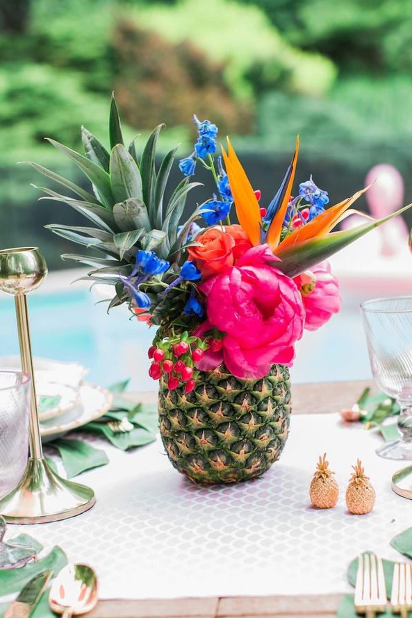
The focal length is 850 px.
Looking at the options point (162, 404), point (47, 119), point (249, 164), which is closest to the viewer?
point (162, 404)

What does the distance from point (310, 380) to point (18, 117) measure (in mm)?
7672

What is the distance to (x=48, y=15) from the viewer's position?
10.9 m

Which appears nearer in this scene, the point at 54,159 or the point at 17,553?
the point at 17,553

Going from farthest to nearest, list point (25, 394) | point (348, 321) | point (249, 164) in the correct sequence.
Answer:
1. point (249, 164)
2. point (348, 321)
3. point (25, 394)

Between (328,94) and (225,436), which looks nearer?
(225,436)

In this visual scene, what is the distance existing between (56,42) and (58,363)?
33.7ft

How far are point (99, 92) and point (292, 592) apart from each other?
10.8m

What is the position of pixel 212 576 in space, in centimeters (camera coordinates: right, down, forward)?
(1, 24, 76)

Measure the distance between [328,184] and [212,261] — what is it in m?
6.73

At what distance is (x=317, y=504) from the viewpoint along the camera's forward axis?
89 centimetres

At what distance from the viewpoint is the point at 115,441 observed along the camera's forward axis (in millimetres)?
1138

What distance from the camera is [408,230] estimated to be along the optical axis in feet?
24.7

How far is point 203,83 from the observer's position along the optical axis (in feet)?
37.3

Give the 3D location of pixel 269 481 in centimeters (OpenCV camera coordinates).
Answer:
(7, 20, 98)

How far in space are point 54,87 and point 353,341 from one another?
708cm

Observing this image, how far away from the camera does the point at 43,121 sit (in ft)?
33.8

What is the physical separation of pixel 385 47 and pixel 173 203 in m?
11.8

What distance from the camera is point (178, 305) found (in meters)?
0.95

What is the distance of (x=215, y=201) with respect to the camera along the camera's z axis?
911 mm

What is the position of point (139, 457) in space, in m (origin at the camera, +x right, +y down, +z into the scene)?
(-0.09, 0.19, 1.10)

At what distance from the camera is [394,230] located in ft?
15.5
